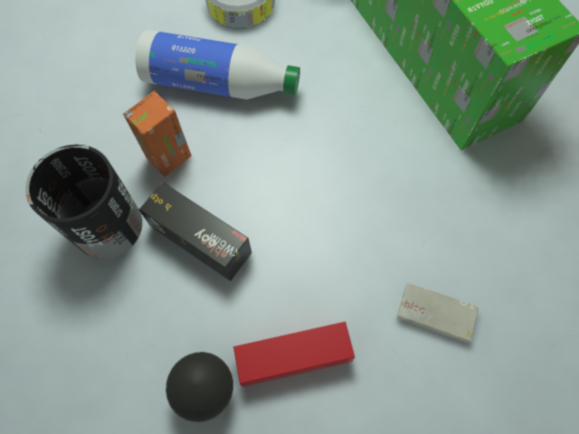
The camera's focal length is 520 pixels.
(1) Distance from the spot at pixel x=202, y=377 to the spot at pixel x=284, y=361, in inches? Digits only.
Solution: 2.9
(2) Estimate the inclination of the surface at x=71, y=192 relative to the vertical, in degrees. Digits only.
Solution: 1
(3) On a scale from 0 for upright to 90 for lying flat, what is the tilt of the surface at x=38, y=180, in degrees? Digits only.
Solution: 0
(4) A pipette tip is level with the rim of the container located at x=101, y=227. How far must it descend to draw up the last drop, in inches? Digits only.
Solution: 3.8
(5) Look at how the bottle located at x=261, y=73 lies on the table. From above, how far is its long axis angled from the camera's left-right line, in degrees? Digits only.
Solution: 12
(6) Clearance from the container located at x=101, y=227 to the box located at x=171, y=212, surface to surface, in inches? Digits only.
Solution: 0.3
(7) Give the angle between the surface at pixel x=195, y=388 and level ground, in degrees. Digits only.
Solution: 9
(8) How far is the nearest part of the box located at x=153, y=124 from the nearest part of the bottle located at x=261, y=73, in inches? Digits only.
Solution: 2.1
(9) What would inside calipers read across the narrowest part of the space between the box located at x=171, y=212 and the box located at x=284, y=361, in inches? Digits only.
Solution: 2.6
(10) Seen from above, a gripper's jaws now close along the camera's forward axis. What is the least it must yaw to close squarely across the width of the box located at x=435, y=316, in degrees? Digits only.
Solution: 20
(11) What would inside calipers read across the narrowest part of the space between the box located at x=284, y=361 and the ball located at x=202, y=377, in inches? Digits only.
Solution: 0.2
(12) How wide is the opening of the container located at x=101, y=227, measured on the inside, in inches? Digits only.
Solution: 2.7
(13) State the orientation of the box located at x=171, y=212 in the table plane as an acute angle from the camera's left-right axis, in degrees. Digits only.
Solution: 35
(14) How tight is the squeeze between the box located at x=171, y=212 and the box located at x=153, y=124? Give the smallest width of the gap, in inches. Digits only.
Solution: 1.1
